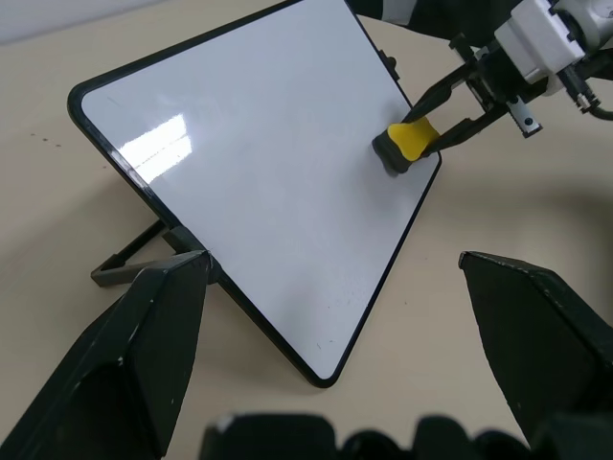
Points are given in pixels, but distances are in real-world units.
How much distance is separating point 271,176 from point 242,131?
3.1cm

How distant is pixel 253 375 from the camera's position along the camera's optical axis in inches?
8.26

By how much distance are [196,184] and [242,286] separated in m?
0.055

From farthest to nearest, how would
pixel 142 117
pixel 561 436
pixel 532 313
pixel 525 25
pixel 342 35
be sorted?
pixel 342 35
pixel 525 25
pixel 142 117
pixel 532 313
pixel 561 436

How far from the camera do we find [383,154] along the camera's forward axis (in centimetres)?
30.5

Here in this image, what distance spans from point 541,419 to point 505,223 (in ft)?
0.915

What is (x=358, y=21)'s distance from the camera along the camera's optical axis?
0.349 m

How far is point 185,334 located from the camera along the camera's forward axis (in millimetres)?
82

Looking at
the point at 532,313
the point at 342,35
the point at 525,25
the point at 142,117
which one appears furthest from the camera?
the point at 342,35

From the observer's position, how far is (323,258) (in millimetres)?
236

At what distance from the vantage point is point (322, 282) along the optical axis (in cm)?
23.0

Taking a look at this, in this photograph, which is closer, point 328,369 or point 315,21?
point 328,369

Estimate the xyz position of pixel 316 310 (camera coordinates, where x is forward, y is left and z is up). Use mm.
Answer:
(220, -6, -46)

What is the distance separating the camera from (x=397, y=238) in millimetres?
287

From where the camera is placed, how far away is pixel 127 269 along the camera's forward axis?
21.8 cm

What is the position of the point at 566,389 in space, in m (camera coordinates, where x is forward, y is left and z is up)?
(0.064, -0.045, -0.027)

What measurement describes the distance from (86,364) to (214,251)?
126 mm

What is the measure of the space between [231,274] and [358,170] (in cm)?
14.2

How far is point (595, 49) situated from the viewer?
240 mm

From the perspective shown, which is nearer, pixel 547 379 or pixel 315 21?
pixel 547 379

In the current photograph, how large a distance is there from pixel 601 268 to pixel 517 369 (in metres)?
0.283

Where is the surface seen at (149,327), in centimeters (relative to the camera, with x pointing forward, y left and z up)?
(6.4, 2.7, -1.6)

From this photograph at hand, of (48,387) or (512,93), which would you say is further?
(512,93)
